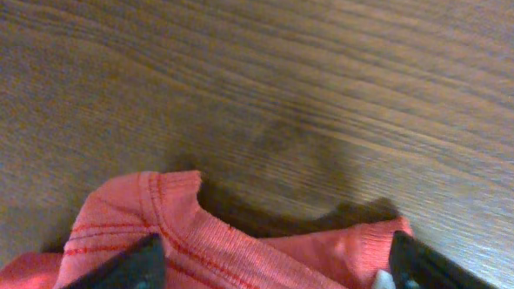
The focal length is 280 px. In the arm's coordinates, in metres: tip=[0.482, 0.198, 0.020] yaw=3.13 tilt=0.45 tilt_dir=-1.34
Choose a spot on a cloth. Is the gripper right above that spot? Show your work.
Cloth: at (229, 267)
Where the gripper would land: (281, 230)
Error right in the image ≈ -0.016 m
Error up in the image ≈ -0.008 m
Image right, in the arm's axes = (cos(yaw), sin(yaw)) = (cos(3.13), sin(3.13)) = (-1.000, 0.012)
Image up, in the arm's axes = (-sin(yaw), cos(yaw)) = (-0.012, -1.000)
Move = error right * image right + error up * image up = -0.016 * (-1.000, 0.012) + (-0.008) * (-0.012, -1.000) = (0.016, 0.008) m
Target = tip + move = (0.482, 0.198) + (0.016, 0.008) = (0.498, 0.206) m
Length of the move = sqrt(0.016^2 + 0.008^2) = 0.018 m
Lined up (within 0.02 m)? 0.018 < 0.02, so yes
